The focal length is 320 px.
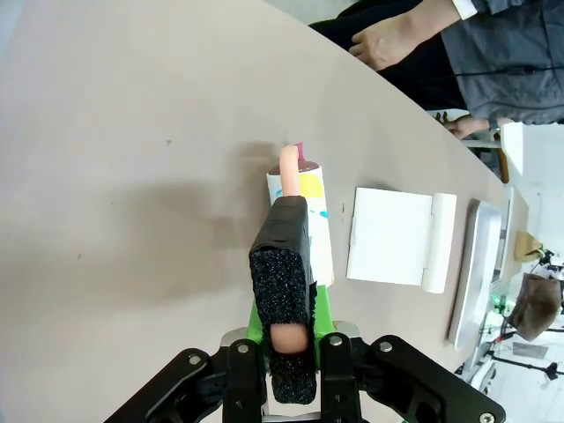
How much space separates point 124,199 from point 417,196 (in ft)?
0.940

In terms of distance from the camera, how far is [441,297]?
584 millimetres

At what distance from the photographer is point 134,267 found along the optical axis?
197mm

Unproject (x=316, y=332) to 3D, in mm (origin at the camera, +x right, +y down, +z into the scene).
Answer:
(11, 40, 119)

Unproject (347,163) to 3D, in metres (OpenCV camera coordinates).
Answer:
(0.063, -0.069, 0.328)

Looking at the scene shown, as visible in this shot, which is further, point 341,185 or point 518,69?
point 518,69

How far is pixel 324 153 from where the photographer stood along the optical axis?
303 millimetres

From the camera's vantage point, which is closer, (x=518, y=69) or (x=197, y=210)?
(x=197, y=210)

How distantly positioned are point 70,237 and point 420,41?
538 mm

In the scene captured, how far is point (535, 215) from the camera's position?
2918 millimetres

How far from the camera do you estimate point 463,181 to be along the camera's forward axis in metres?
0.594

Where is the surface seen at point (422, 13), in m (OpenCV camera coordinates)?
(0.206, -0.330, 0.381)

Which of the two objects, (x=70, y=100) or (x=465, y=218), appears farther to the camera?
(x=465, y=218)

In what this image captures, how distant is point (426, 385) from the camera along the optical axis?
8.3 centimetres

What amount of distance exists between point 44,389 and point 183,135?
0.686ft

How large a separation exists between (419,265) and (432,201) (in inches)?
2.85

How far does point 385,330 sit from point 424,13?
1.595ft

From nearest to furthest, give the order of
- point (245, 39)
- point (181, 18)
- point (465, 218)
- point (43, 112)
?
point (43, 112) < point (181, 18) < point (245, 39) < point (465, 218)

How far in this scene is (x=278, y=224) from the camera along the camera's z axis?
130 millimetres

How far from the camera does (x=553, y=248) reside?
8.835ft

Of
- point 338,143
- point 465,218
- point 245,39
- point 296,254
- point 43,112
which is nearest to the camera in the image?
point 296,254

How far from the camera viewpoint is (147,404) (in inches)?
3.07

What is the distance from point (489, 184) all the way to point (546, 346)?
2.334m
